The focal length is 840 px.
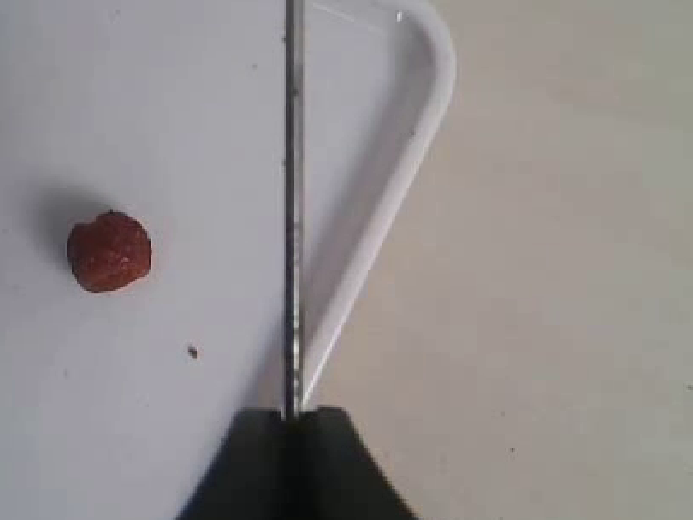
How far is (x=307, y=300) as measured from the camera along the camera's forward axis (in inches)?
10.12

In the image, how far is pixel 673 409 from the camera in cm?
24.8

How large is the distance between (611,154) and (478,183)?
40 millimetres

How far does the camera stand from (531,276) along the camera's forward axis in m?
0.257

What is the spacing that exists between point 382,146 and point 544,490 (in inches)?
4.37

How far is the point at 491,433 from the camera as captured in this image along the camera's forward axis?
25.0cm

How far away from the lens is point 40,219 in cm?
26.7

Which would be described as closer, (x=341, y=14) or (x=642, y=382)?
(x=642, y=382)

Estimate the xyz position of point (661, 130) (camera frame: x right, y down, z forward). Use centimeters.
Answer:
(9.4, -3.9, 26.2)

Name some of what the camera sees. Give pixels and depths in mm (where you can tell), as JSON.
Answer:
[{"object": "metal skewer", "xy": [293, 153]}, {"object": "date", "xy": [110, 250], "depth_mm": 245}]

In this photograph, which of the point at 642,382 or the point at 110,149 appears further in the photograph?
the point at 110,149

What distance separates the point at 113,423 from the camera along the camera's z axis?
0.835ft

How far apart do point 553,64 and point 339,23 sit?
0.068 meters

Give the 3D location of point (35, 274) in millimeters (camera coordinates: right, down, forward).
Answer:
(-100, 5, 264)

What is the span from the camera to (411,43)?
0.873ft

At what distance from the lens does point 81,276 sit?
0.248m

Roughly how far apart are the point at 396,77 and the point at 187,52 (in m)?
0.069
